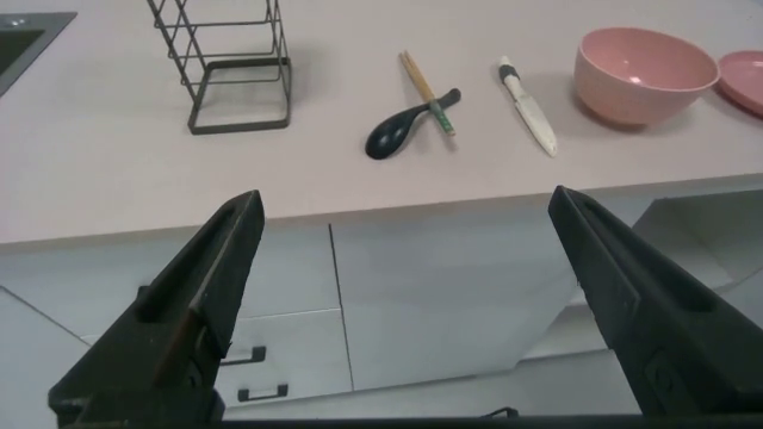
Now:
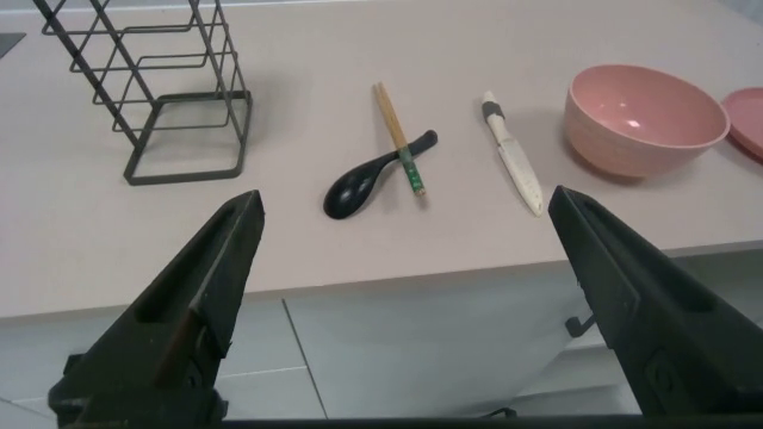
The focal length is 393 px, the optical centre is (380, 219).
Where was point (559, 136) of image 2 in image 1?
[569, 93]
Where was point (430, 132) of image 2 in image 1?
[455, 90]
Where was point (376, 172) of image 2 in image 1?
[409, 121]
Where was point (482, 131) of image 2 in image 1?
[499, 90]
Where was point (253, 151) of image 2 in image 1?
[298, 107]
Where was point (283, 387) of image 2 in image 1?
[317, 331]
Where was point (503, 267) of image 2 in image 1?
[524, 195]
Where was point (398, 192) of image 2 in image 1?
[429, 137]
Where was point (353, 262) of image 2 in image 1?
[394, 191]
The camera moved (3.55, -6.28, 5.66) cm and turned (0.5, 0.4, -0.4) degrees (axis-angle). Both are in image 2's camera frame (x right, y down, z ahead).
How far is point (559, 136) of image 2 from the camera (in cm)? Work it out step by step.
In image 1: (569, 93)
Lens distortion: small
With the camera's turn undone = (569, 93) rotated by (-0.5, -0.4, 0.4) degrees = (566, 98)
Parallax in y = 98 - 136 = -38 px
Pixels from centre = 98 - 219 = -121 px
Depth = (focal length * move down - pixels from centre * move ahead) / parallax = (393 * (-6.28) - (-121) * 5.66) / (-38) = (-2468.04 - (-684.86)) / (-38) = -1783.18 / (-38) = 46.9 cm
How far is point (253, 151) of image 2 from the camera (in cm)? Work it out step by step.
In image 1: (298, 107)
Lens distortion: small
With the camera's turn undone = (298, 107) rotated by (-0.5, -0.4, 0.4) degrees = (296, 110)
Parallax in x = 296 - 253 = 43 px
Pixels from centre = 296 - 380 = -84 px
Depth = (focal length * move right - pixels from centre * move ahead) / parallax = (393 * 3.55 - (-84) * 5.66) / 43 = (1395.15 - (-475.44)) / 43 = 1870.59 / 43 = 43.5 cm
